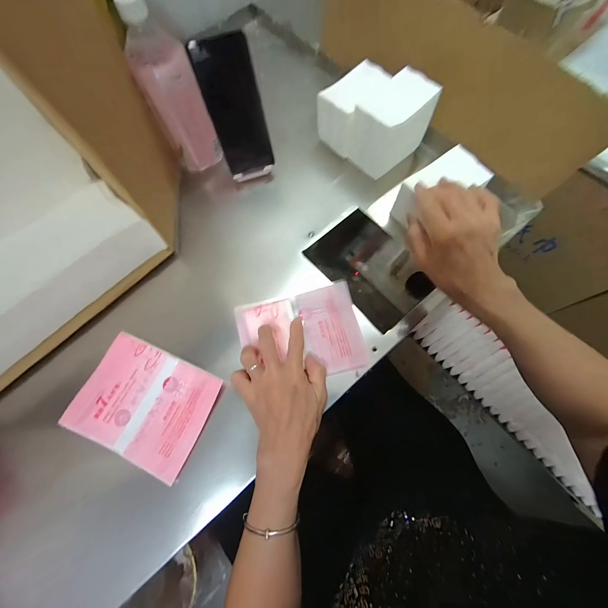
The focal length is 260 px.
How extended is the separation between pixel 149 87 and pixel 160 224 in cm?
17.0

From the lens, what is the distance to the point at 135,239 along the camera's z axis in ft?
1.384

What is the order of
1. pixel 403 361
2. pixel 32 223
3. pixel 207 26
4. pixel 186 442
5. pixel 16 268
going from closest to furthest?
pixel 186 442 → pixel 16 268 → pixel 32 223 → pixel 207 26 → pixel 403 361

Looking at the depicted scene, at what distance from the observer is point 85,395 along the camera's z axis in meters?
0.334

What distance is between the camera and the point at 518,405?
1.373 ft

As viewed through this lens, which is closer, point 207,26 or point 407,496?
point 407,496

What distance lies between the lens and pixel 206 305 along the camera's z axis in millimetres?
542

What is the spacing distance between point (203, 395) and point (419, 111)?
47.6 centimetres

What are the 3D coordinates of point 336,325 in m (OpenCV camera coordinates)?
(0.045, 0.030, 0.365)

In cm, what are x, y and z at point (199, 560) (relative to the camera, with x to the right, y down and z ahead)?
(-26.1, 64.1, 66.0)

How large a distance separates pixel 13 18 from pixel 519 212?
587 millimetres

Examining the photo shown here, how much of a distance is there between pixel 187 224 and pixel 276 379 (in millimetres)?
350

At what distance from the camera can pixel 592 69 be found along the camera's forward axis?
1.469 feet

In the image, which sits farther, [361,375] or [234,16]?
[234,16]

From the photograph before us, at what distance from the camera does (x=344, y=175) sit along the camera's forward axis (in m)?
0.471

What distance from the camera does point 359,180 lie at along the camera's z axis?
46.7 cm

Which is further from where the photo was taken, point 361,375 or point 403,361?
point 403,361

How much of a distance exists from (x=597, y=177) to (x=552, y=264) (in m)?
0.184

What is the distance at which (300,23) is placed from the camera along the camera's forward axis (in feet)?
2.096

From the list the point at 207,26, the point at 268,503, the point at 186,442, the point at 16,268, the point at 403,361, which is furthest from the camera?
the point at 403,361

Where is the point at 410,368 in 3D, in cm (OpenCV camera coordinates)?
(40.7, 24.5, 100.6)

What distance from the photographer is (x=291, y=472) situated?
11.05 inches

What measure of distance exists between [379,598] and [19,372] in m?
0.484
